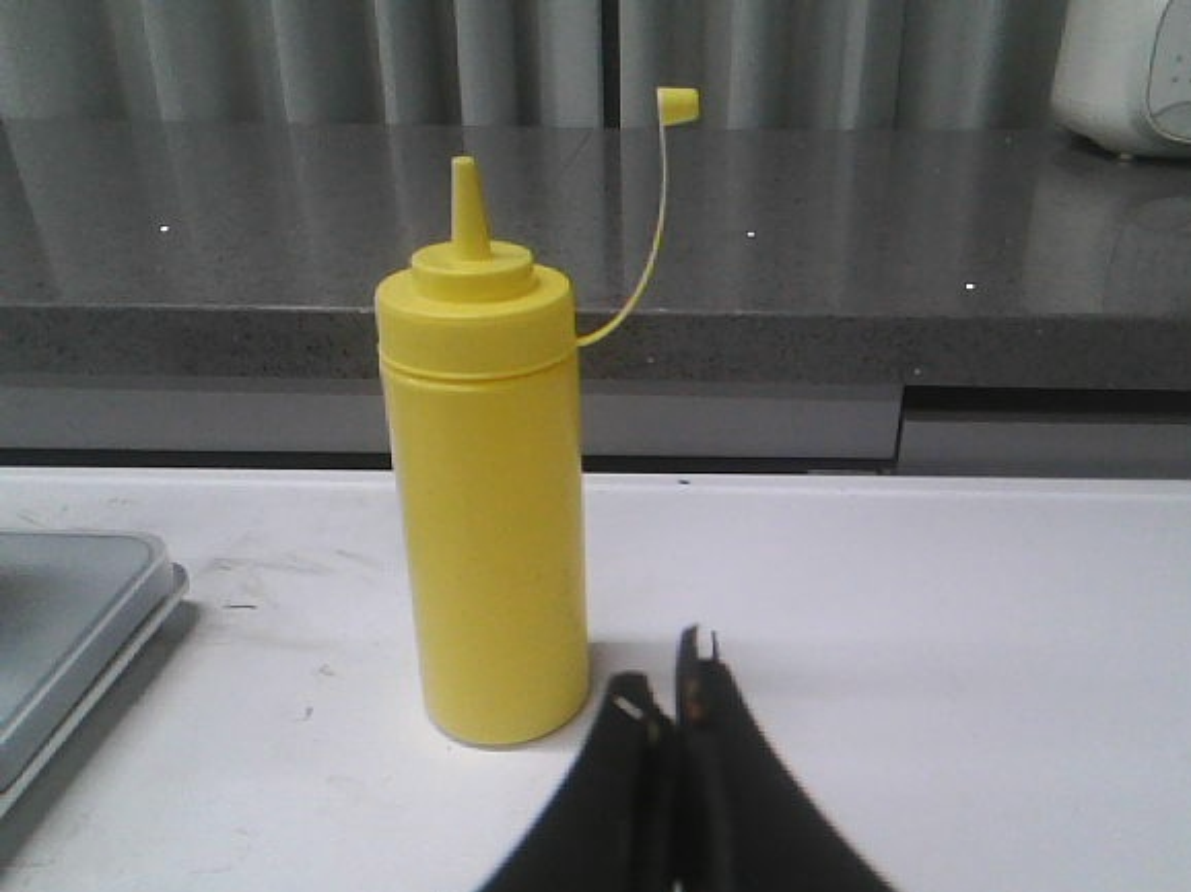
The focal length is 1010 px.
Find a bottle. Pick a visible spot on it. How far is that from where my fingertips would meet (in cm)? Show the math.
Where the fingertips would meet: at (679, 748), depth ≈ 11.7 cm
Bottle: at (479, 320), depth ≈ 29.3 cm
Ahead = object depth - fingertip depth = 29.3 - 11.7 = 17.6 cm
Right of the fingertips ≈ -5.3 cm
Down from the fingertips ≈ -7.5 cm
Straight-line distance = sqrt(ahead^2 + right^2 + down^2) = sqrt(17.6^2 + (-5.3)^2 + (-7.5)^2) = 19.9 cm
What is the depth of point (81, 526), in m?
0.51
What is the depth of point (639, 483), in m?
0.55
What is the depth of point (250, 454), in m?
0.57
